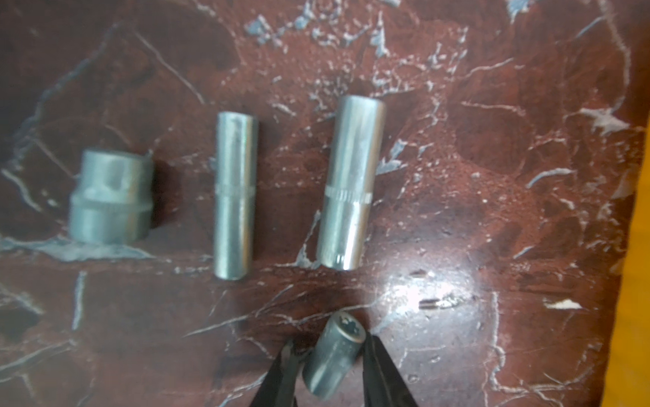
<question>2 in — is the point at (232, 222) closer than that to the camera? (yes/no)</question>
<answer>No.</answer>
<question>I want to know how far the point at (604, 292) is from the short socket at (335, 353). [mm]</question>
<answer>Around 113 mm.</answer>
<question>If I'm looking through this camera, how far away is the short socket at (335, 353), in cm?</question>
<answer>Estimated at 8.5 cm.</answer>
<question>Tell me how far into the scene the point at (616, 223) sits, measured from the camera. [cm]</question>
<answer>That's 9.4 cm.</answer>
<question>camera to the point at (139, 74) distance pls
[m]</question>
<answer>Roughly 0.078 m.</answer>
